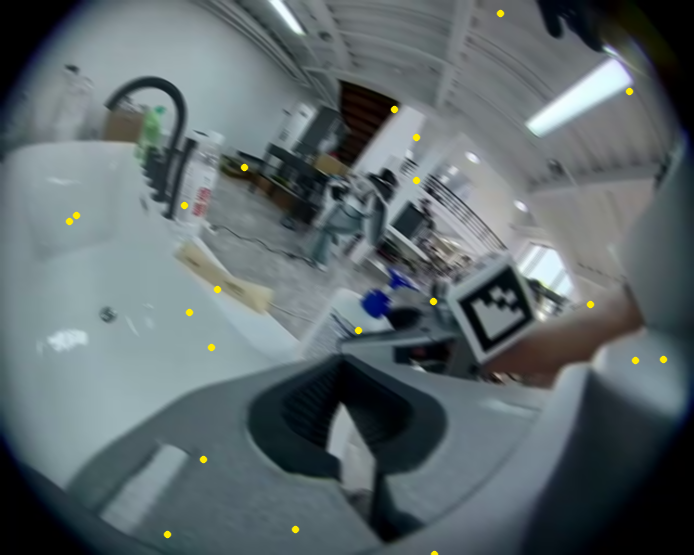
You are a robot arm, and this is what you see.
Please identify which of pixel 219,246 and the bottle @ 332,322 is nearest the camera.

The bottle @ 332,322 sits closer.

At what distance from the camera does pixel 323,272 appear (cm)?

Around 177 cm.

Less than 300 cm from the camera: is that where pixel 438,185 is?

no

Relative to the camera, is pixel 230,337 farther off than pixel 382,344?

yes

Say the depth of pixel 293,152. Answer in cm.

Roughly 239 cm from the viewpoint.

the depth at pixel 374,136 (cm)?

It's roughly 288 cm from the lens.

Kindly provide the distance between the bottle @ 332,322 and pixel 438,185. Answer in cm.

I get 895 cm.

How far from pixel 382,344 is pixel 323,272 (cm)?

Approximately 165 cm.

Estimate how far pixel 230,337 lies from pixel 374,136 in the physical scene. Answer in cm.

~420 cm

